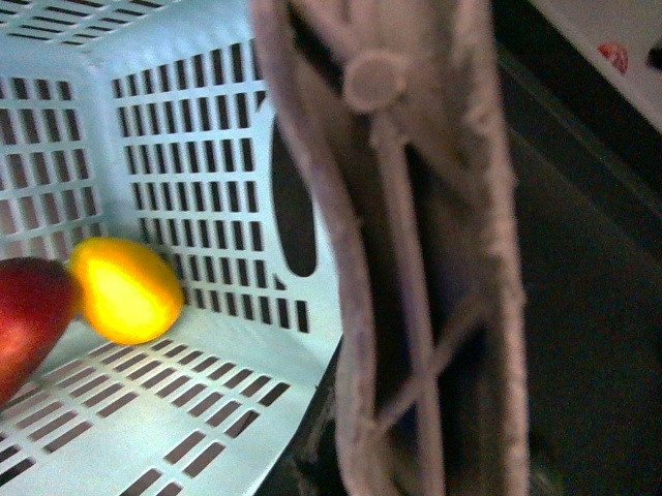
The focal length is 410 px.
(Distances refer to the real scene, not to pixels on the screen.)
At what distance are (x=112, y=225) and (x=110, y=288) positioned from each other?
6.6 cm

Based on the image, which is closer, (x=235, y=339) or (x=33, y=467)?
(x=33, y=467)

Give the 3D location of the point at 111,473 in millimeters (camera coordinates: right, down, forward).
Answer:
(-110, 111, 206)

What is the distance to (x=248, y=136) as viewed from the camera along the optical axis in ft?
0.864

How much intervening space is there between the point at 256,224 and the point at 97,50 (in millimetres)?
151

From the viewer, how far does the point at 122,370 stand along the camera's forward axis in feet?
0.914

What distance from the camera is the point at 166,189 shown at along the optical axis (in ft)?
0.963

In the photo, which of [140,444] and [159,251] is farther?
[159,251]

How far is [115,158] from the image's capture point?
0.300 meters

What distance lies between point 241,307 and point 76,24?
0.197 m

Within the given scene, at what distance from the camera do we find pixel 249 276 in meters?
0.288

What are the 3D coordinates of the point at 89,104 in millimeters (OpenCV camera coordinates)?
(-167, -104, 284)

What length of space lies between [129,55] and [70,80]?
46 mm

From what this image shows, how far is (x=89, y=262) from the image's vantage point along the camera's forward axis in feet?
0.872

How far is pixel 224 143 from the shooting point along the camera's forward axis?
0.882 ft

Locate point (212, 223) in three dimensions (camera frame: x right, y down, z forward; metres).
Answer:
(-0.082, -0.021, 0.288)

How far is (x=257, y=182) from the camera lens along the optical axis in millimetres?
270

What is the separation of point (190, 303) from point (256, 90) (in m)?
0.158

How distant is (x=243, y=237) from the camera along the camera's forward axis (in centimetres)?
28.3

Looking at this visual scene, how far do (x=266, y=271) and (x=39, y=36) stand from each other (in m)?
0.195
